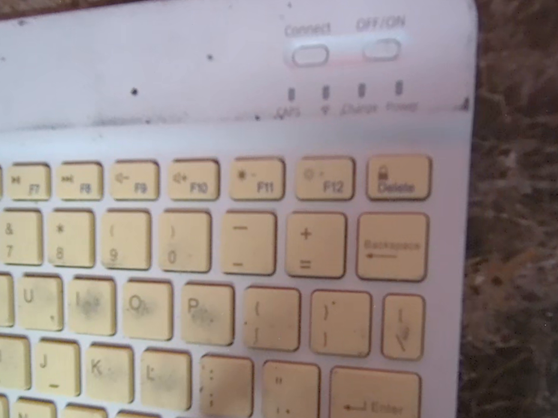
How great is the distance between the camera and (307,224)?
9.5 centimetres

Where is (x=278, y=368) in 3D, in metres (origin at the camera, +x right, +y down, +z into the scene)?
(0.000, 0.036, 0.093)

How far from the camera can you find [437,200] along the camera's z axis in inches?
3.51

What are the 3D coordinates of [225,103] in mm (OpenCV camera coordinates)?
(-13, -23, 105)

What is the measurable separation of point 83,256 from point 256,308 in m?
0.049

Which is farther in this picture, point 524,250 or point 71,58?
point 71,58

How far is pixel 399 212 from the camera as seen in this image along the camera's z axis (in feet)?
0.296

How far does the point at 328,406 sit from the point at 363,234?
0.127ft

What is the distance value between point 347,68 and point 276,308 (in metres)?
0.054

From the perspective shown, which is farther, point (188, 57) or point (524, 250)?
point (188, 57)

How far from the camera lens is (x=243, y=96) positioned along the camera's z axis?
10.4 cm

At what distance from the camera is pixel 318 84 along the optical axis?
99mm

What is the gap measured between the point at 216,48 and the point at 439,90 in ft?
0.178

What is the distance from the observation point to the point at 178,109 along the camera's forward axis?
0.354 ft

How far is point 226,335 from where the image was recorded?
0.318ft

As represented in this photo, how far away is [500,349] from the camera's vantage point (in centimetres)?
8.6

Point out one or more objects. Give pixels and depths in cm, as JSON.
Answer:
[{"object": "yellow keyboard", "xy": [104, 96], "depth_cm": 11.5}]
